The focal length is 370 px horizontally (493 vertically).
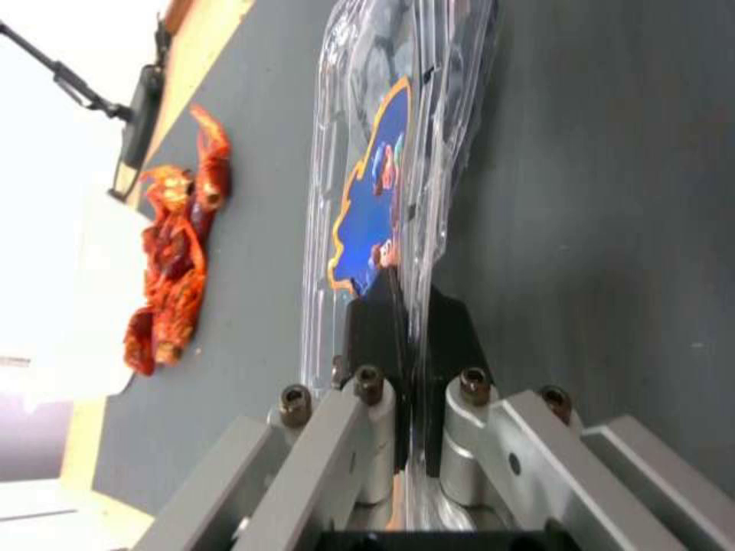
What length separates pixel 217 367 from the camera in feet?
1.026

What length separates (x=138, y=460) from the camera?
41.0 cm

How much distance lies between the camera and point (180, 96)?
56.1cm

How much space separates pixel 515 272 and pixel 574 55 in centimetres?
6.8

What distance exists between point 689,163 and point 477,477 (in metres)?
0.097

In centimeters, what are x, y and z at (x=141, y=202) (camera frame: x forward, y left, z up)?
(60.4, 37.2, 9.3)

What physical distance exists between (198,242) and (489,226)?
0.299 m

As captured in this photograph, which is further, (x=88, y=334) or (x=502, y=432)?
(x=88, y=334)

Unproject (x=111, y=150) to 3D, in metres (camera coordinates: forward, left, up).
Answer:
(1.002, 0.699, 0.261)

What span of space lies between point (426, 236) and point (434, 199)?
0.033ft

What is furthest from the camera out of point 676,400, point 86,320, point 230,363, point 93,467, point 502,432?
point 93,467

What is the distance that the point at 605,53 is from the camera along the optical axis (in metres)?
0.136

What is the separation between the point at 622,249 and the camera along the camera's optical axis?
121 millimetres

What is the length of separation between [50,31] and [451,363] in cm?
97.3

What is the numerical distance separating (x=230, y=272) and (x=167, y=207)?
167mm

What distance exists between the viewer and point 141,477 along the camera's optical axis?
39.5 cm

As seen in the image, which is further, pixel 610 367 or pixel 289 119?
pixel 289 119

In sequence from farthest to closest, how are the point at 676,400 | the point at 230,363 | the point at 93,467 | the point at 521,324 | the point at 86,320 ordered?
the point at 93,467
the point at 86,320
the point at 230,363
the point at 521,324
the point at 676,400

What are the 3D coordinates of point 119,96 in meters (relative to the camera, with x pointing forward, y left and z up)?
(0.849, 0.575, 0.315)

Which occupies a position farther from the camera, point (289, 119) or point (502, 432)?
point (289, 119)

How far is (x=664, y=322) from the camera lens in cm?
11.0

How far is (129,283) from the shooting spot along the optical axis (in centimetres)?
44.1

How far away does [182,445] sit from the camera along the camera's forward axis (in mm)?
335
